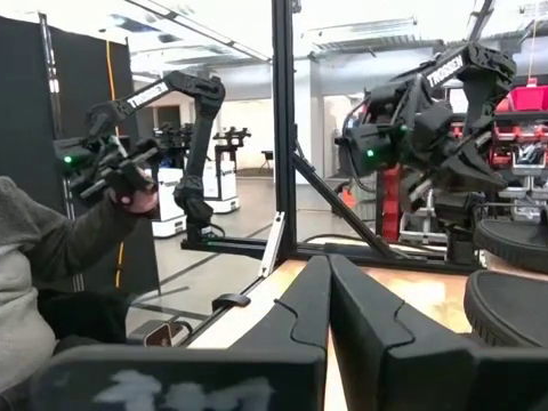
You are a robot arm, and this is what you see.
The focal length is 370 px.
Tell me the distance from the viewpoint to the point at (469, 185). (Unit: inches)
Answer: 19.4 in
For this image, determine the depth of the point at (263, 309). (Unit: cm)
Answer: 58.2 cm
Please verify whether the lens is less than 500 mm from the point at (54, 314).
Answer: no
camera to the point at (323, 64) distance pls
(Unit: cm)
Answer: 531.0 cm
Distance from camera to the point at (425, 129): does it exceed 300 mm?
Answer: yes
